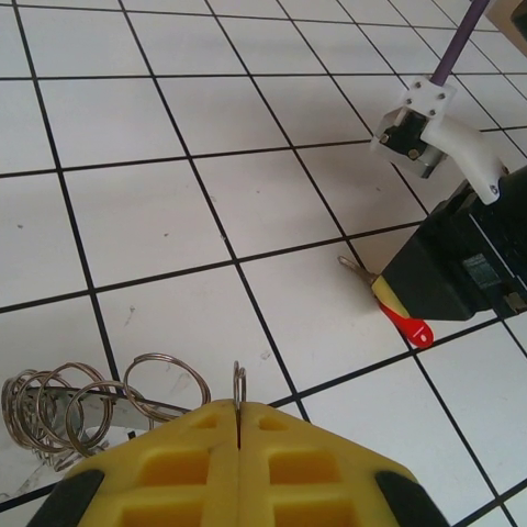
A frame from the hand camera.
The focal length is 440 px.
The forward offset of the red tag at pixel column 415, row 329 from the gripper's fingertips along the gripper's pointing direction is 18.9 cm.
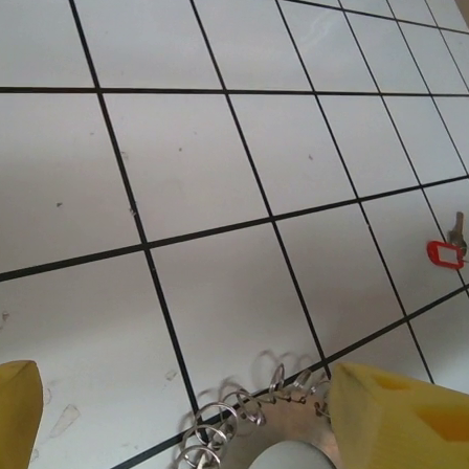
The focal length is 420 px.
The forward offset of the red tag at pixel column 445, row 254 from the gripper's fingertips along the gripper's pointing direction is 25.8 cm.
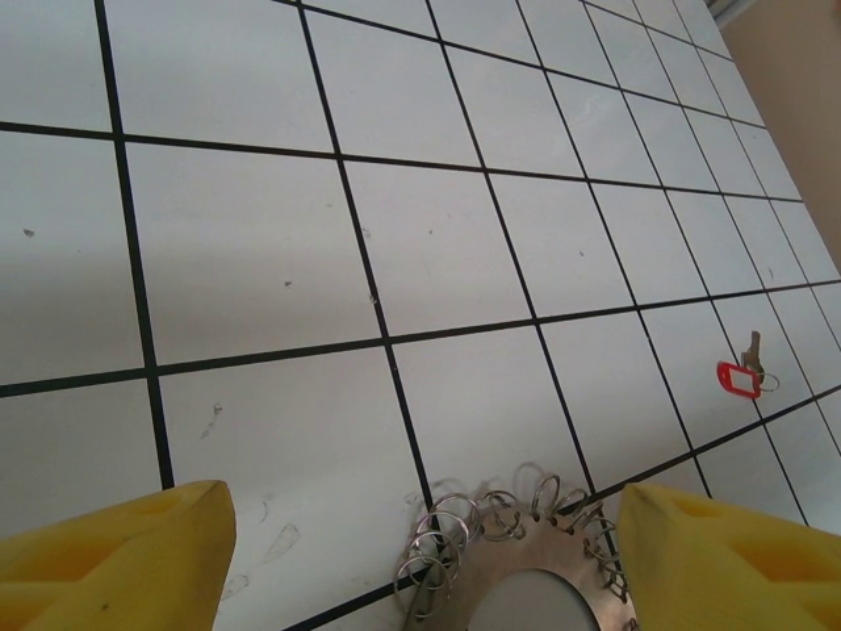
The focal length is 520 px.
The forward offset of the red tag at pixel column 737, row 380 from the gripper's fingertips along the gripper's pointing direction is 25.8 cm.
